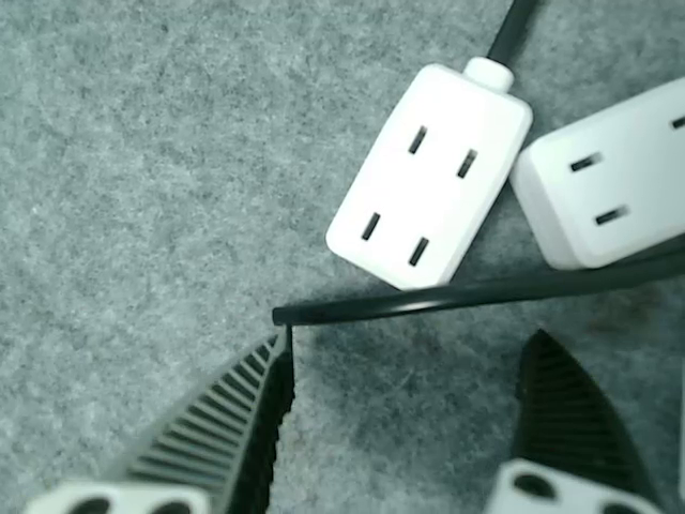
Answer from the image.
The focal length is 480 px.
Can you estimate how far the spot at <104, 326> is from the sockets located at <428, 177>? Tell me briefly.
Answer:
Somewhere around 10.3 centimeters.
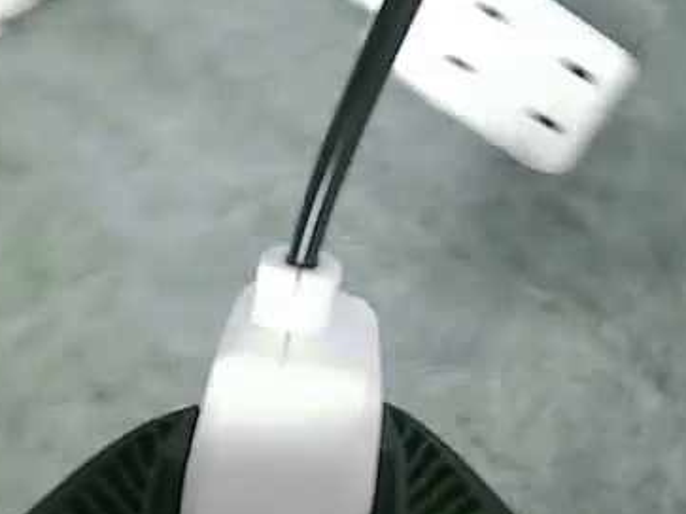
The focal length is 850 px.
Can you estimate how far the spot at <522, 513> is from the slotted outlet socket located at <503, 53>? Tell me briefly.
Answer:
Somewhere around 12.1 centimeters.
